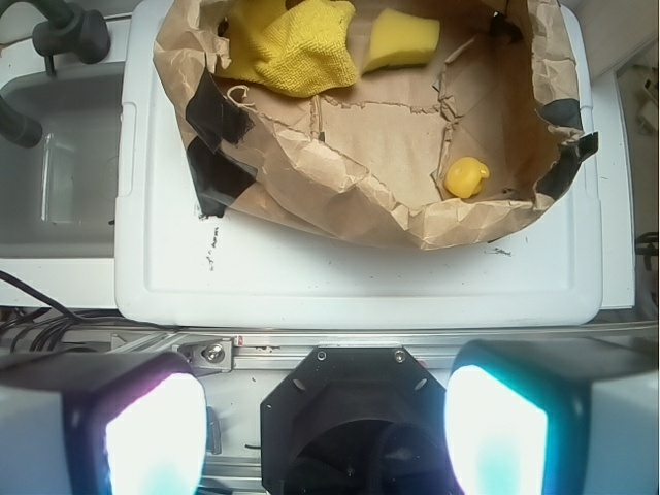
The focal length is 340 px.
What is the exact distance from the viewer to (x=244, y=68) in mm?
264

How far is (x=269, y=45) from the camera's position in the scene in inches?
9.95

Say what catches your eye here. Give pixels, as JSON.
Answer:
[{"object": "yellow cloth", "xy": [289, 46]}]

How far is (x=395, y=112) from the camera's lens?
281 mm

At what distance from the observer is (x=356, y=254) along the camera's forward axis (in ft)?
0.923

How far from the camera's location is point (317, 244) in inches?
11.11

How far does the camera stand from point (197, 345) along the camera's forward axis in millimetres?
285

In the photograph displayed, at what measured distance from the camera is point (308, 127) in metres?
0.279
